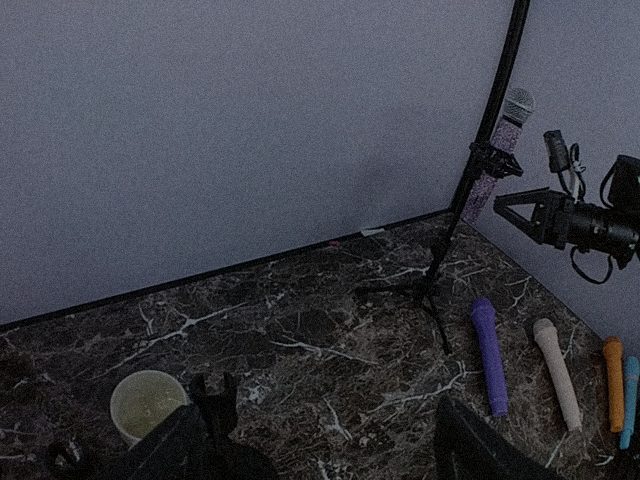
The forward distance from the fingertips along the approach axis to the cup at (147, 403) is one hundred seventy-one millimetres.
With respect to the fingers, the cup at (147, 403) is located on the left.
